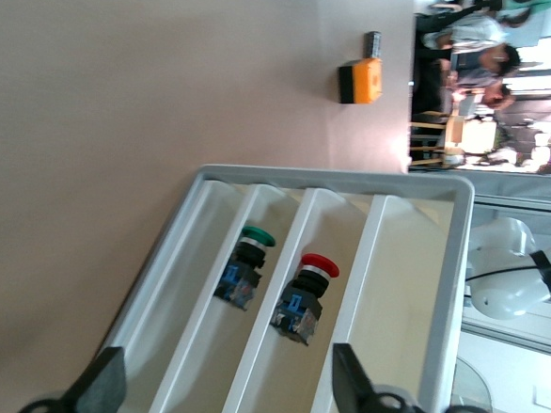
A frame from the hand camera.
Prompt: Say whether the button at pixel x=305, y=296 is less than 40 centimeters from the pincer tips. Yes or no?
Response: yes

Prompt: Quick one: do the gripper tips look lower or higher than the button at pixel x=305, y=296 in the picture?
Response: lower

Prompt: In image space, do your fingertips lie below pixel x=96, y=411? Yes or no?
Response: no

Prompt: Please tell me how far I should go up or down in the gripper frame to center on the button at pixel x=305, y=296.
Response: down: 2.1 centimeters

